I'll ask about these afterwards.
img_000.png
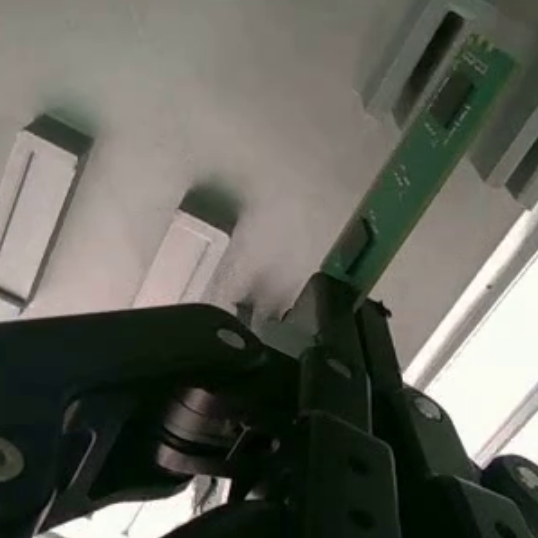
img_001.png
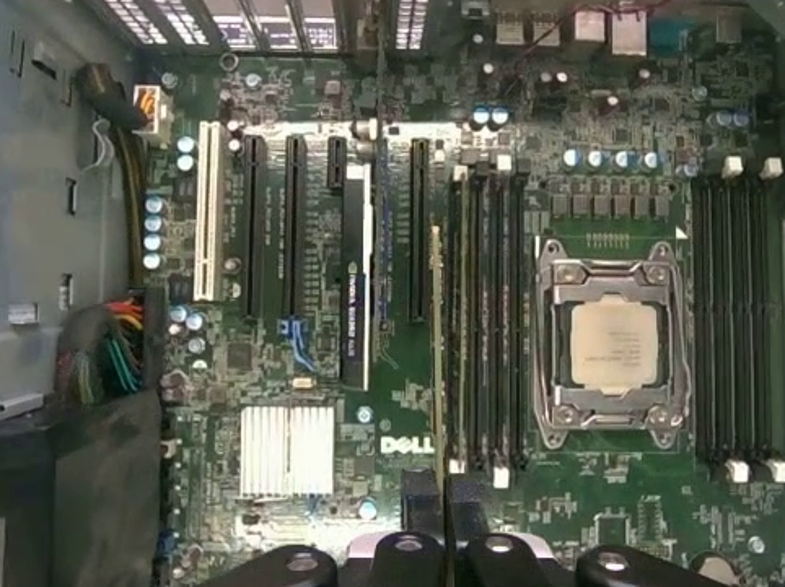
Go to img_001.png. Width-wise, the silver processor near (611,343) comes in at 4.4 cm.
